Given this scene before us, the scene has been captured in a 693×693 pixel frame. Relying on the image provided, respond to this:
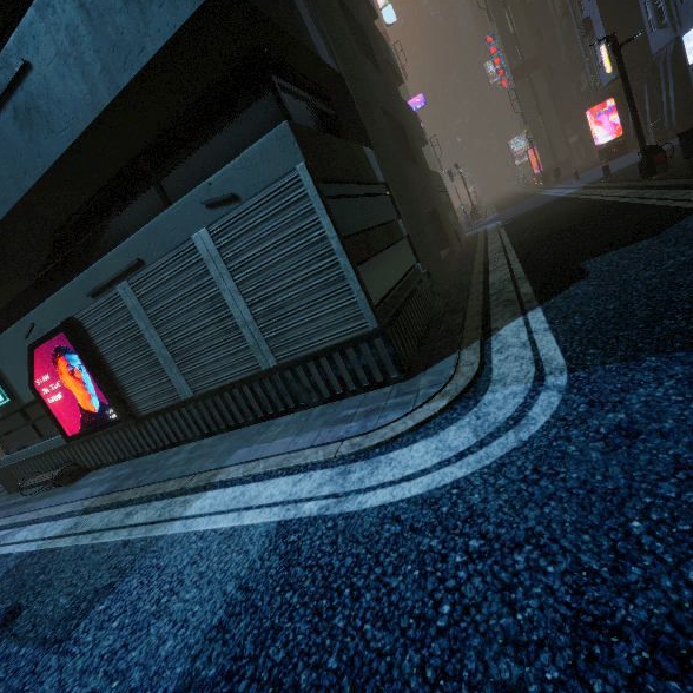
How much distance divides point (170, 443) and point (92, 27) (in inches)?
252

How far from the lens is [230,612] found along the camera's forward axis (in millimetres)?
2627

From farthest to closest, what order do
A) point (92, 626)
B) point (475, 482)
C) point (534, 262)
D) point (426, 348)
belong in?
point (534, 262) → point (426, 348) → point (92, 626) → point (475, 482)

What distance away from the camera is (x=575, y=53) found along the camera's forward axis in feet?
95.9

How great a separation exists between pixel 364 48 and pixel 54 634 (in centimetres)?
1563

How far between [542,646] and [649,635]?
41cm

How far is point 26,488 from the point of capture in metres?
9.78

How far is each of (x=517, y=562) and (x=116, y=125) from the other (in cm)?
714

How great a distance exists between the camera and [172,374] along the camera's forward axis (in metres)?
6.42

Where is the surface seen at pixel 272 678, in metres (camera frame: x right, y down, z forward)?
(-0.40, 1.81, 2.04)

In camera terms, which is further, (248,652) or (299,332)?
(299,332)

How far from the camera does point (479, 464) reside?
2931mm

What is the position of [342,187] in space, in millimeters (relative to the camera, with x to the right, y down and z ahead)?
(-68, -2313, 5509)

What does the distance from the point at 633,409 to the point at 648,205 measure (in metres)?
8.02

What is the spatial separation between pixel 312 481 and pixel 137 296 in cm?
438

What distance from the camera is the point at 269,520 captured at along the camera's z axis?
3486 mm

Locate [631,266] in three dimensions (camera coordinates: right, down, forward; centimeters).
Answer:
(399, -112, 543)

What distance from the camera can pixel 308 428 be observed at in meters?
5.03

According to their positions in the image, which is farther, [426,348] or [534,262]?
[534,262]

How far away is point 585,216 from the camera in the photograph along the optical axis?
10606 millimetres

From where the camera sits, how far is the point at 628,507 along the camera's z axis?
2081 millimetres

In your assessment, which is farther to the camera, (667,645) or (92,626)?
(92,626)

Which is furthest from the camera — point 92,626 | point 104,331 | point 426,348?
point 104,331
